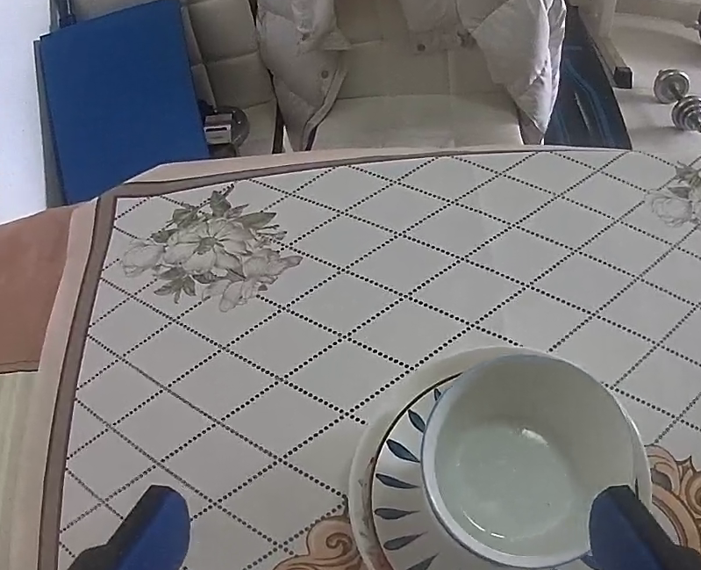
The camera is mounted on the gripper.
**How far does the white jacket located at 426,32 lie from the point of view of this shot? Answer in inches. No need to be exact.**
37 in

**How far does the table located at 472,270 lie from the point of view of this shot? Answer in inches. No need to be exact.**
18 in

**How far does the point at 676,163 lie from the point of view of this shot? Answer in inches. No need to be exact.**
20 in

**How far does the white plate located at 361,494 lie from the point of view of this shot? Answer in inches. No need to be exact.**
13 in

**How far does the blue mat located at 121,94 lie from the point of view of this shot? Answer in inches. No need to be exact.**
36 in

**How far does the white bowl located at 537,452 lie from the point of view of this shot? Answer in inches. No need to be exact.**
12 in

